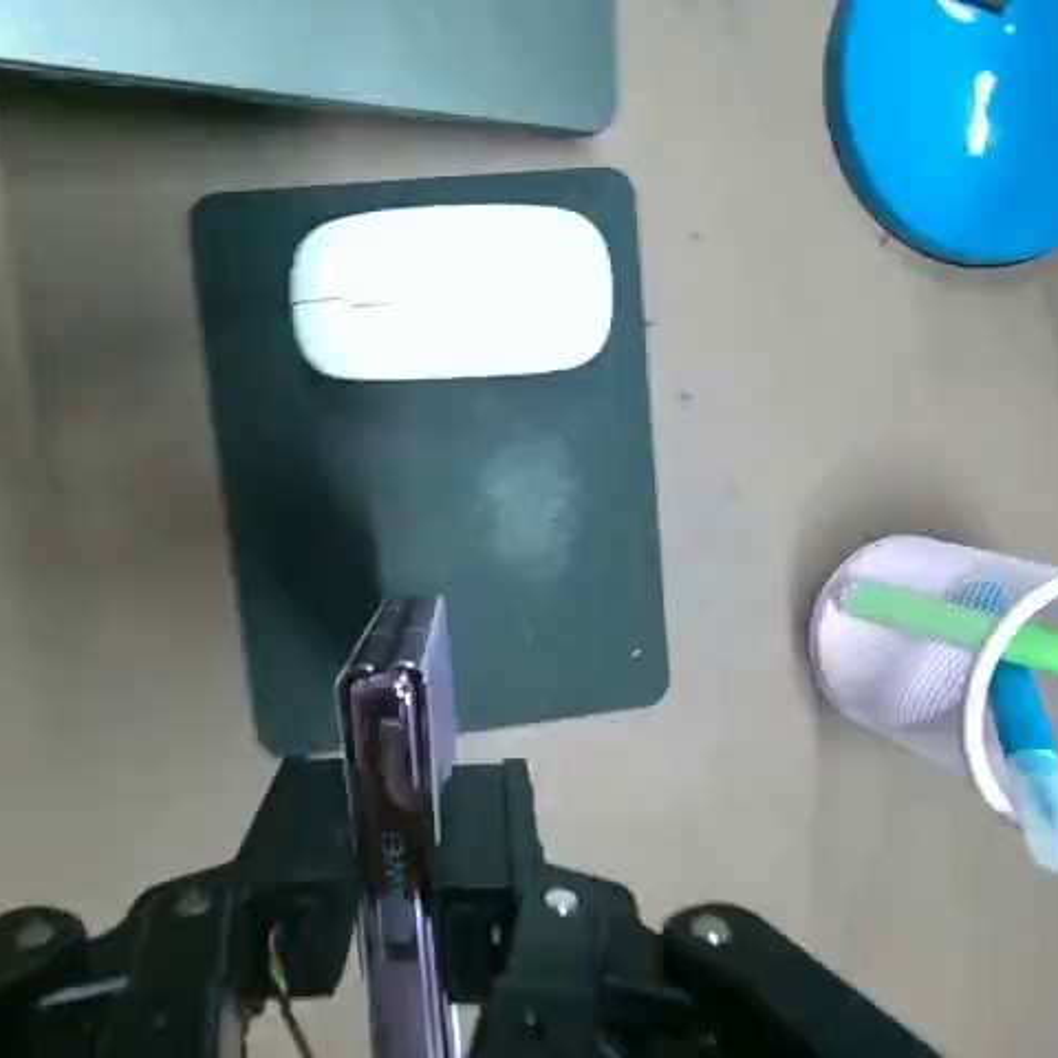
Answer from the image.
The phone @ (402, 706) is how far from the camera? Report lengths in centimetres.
12.0 centimetres
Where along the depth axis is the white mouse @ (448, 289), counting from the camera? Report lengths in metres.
0.289 metres
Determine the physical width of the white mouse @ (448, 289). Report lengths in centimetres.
5.8 centimetres
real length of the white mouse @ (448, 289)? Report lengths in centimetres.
11.4 centimetres
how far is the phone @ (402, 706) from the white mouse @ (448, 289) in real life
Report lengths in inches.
7.9 inches
